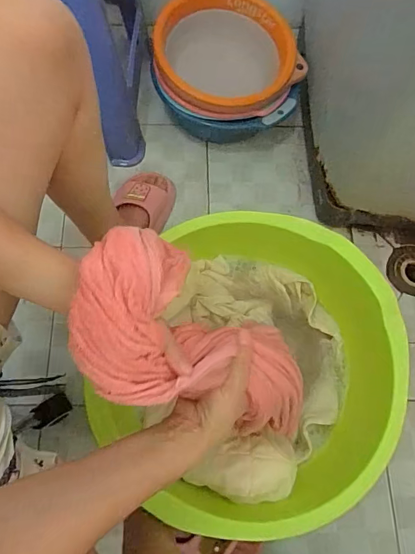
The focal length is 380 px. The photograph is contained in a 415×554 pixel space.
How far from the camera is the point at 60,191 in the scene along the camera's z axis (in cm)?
48.3

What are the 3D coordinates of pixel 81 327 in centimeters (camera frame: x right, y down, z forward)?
(-11.0, 4.3, 32.8)

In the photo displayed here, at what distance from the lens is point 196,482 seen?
536 millimetres

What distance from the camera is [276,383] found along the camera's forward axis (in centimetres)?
41.7

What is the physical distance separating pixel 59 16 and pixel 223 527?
583mm

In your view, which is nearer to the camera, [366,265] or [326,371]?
[366,265]

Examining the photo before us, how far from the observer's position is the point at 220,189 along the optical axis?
888mm

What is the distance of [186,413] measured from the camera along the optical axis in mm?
400

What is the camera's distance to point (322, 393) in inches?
25.10

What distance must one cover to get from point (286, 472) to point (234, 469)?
0.08m

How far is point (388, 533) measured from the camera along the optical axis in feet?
2.04

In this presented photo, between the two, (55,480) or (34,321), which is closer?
(55,480)

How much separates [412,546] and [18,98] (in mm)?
809

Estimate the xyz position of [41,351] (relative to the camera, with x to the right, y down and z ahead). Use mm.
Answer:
(-308, 137, 698)

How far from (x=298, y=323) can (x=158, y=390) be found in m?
0.39

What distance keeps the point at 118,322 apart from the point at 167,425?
135 mm

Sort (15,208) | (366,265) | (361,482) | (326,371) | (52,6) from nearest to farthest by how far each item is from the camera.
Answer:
(52,6), (15,208), (361,482), (366,265), (326,371)

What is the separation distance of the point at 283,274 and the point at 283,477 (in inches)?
12.56

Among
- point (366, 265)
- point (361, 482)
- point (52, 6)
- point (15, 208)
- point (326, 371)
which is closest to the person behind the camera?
point (52, 6)

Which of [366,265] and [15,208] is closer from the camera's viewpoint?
[15,208]

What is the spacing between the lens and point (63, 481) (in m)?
0.33

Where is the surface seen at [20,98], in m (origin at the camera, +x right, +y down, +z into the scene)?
(-0.179, -0.171, 0.352)

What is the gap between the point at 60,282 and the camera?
369 millimetres
